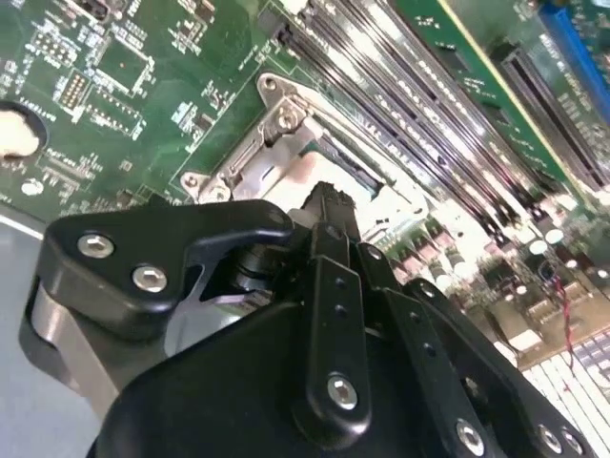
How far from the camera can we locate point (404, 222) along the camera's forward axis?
19.1 centimetres

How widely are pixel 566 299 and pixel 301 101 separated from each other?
189 millimetres

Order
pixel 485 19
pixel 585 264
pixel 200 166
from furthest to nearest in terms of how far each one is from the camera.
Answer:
pixel 585 264, pixel 200 166, pixel 485 19

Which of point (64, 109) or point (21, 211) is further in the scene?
point (21, 211)

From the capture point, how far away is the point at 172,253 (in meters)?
0.078

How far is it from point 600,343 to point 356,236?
16.6 cm

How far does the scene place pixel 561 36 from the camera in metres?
0.135

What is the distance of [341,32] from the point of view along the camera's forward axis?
0.439ft

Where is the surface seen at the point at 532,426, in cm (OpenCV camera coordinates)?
(4.7, 4.1, 7.7)

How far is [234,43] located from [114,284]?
104mm

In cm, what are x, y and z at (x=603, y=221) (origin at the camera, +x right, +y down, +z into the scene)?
(16.2, -0.3, 20.1)

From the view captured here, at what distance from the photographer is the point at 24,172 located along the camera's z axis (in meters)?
0.161

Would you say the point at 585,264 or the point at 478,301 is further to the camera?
the point at 478,301

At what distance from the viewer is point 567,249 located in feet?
0.682

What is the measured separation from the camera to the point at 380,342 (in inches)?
3.48

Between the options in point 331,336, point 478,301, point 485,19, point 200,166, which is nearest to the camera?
point 331,336

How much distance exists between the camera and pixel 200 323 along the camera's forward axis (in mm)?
203

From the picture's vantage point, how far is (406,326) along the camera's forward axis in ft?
0.286

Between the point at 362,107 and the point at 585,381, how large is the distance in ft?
0.608

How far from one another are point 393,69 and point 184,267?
0.365 ft

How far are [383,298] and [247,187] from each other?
0.291 feet

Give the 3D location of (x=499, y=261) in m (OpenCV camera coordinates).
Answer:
(0.112, 0.020, 0.214)

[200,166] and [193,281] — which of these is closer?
[193,281]
